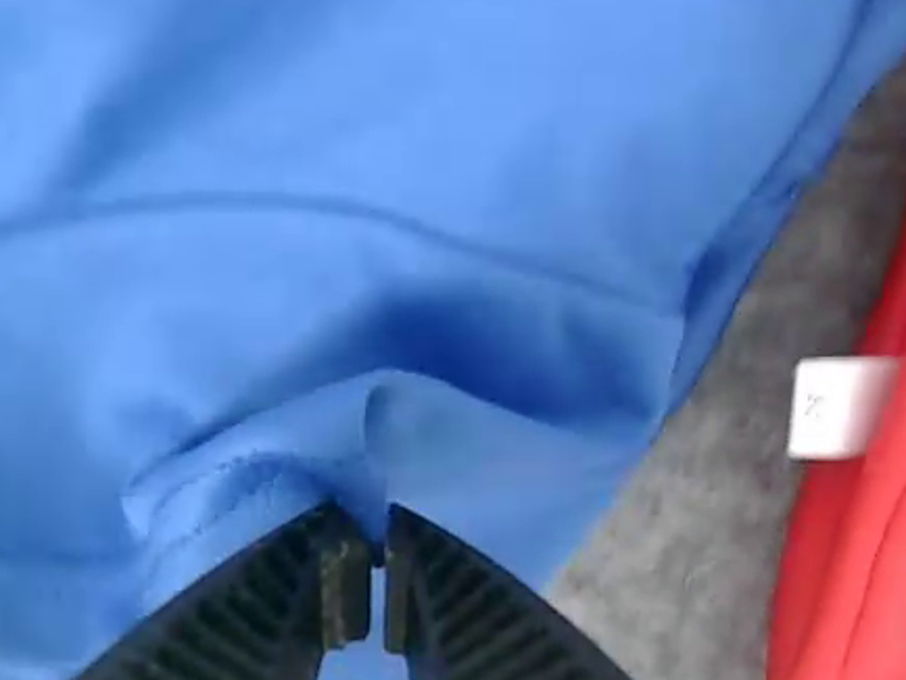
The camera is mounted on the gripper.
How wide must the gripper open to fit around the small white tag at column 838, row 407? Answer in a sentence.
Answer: The width of the small white tag at column 838, row 407 is 14 mm.
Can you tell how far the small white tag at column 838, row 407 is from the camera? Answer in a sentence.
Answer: Along the camera's viewing axis, the small white tag at column 838, row 407 is 143 mm out.
